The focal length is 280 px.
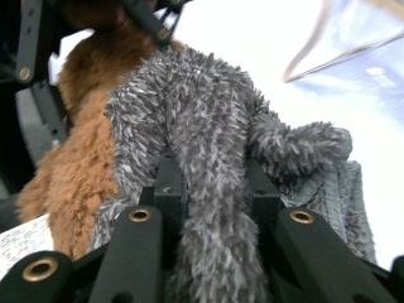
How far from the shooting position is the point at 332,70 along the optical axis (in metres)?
0.355

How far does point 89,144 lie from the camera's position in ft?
0.499

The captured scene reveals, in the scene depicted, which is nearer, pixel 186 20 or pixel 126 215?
pixel 126 215

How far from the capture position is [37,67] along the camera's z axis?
5.80 inches

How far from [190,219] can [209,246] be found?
11 mm

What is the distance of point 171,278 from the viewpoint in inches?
2.74

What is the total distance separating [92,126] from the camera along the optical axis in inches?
6.25

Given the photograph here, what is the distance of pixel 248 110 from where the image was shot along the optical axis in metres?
0.102

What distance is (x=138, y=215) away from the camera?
0.071 m

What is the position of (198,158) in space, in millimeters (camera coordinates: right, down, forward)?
(-1, 2, 85)

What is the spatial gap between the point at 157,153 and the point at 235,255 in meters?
0.050

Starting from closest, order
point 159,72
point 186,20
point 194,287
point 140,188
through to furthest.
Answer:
point 194,287 → point 140,188 → point 159,72 → point 186,20

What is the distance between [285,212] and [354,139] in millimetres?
249

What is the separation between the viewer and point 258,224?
0.252 feet

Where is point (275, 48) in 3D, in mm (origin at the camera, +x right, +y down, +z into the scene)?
(103, -145, 394)

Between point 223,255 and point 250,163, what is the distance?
3.7 cm

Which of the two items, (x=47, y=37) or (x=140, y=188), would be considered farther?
(x=47, y=37)
